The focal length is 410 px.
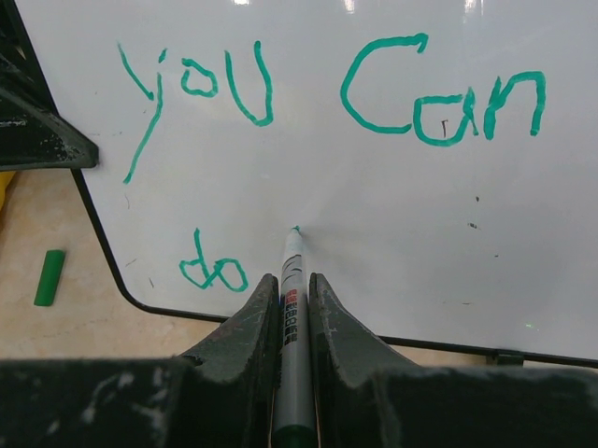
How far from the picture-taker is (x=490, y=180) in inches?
6.73

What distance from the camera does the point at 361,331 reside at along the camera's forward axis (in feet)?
0.298

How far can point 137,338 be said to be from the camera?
28.3cm

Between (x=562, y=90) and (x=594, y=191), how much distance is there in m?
0.047

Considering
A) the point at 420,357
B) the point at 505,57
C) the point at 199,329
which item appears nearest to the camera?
the point at 505,57

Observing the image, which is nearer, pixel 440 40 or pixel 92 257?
pixel 440 40

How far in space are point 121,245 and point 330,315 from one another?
18.9cm

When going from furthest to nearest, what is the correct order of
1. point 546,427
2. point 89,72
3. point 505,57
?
point 89,72, point 505,57, point 546,427

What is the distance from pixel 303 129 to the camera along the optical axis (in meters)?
0.180

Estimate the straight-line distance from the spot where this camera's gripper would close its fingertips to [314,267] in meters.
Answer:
0.072

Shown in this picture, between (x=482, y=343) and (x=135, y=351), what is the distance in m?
0.224

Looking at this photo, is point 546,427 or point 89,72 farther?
point 89,72

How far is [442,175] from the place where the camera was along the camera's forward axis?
175mm

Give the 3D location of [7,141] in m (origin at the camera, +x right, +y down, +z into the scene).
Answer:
(-0.150, -0.043, 0.210)

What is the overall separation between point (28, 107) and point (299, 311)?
17.6 centimetres

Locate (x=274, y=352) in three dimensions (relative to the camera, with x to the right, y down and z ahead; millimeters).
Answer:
(-5, 29, 90)

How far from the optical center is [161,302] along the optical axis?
10.53 inches

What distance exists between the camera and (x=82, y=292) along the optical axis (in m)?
0.303

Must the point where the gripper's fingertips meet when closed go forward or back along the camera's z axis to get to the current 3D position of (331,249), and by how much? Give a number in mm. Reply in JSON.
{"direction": "forward", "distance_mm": 62}

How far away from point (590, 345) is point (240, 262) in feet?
0.622

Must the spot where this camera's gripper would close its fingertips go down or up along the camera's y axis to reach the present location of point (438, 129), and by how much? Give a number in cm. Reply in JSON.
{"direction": "up", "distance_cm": 6.1}

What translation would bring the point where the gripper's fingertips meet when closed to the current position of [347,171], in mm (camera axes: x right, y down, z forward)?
(23, -46, 37)

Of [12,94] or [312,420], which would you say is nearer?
[312,420]

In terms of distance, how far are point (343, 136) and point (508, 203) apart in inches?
3.08

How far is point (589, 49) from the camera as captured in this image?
0.138 meters

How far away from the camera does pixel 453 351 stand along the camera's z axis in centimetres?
22.6

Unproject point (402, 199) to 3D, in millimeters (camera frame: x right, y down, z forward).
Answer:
(48, -11, 186)
